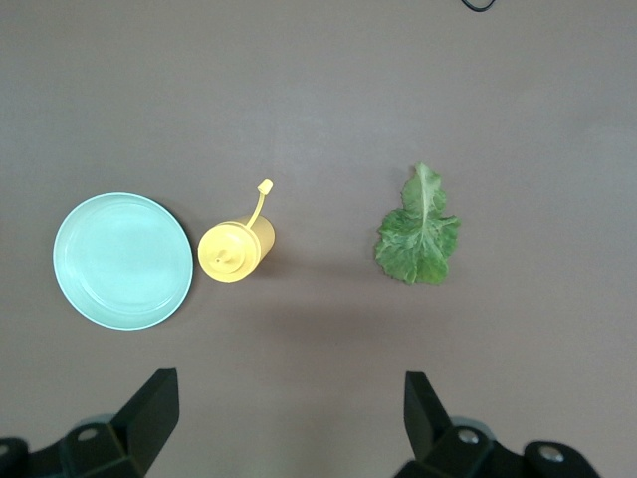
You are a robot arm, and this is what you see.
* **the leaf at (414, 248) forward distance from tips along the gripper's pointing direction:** 388 millimetres.
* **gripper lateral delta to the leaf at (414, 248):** Right by 148 millimetres.
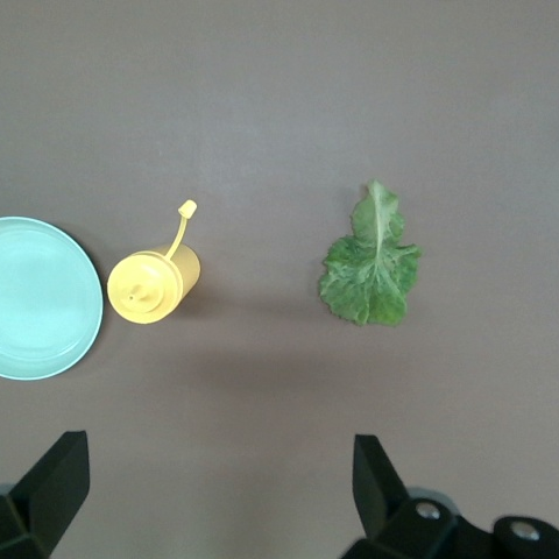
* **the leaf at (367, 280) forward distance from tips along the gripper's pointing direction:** 379 millimetres.
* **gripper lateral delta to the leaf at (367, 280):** Right by 148 millimetres.
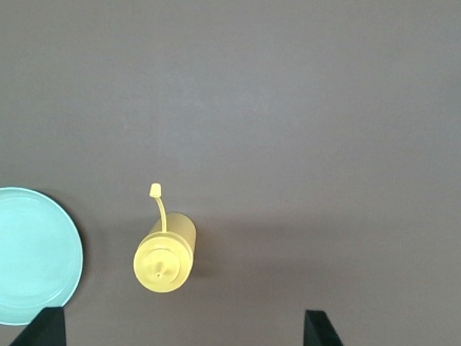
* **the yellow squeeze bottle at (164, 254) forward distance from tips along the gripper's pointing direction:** 257 millimetres.
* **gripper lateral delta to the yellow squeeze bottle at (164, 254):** Left by 39 millimetres.
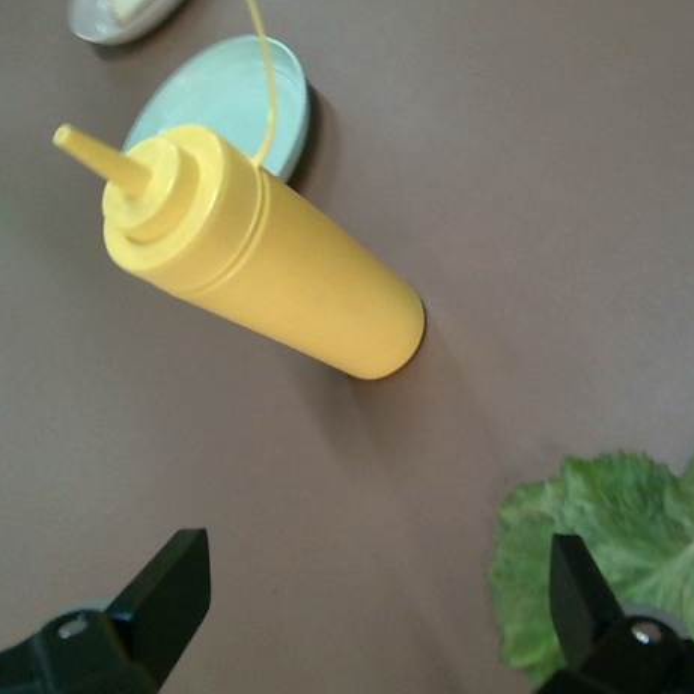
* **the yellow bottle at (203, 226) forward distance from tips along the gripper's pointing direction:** 47 millimetres.
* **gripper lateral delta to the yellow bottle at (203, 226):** Left by 64 millimetres.
